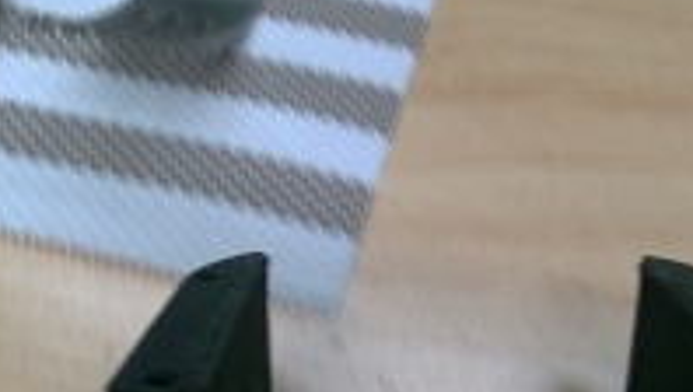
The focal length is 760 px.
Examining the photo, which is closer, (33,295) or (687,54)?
(33,295)

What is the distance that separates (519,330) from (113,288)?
63mm

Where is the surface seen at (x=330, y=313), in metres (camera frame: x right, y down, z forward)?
(-0.002, 0.018, 0.116)

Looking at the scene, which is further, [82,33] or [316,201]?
[82,33]

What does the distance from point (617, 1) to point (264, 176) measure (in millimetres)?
87

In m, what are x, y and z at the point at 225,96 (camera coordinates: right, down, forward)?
(-0.022, -0.018, 0.142)

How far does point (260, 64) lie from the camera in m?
0.147

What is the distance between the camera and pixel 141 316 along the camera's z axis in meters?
0.115

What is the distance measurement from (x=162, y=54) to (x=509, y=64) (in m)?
0.066

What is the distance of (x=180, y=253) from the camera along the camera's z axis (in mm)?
122

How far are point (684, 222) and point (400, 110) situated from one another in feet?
0.176

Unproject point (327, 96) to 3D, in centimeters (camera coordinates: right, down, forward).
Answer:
(-0.3, -1.8, 14.3)

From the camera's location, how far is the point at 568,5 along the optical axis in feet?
0.528

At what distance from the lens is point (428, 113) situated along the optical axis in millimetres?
141

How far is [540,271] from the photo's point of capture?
0.122 metres

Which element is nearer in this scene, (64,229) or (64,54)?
(64,229)

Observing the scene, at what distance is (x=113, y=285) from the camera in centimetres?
11.8

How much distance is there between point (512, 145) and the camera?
0.451ft

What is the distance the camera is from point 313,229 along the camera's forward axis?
0.410 feet

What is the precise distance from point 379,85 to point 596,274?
5.3 cm
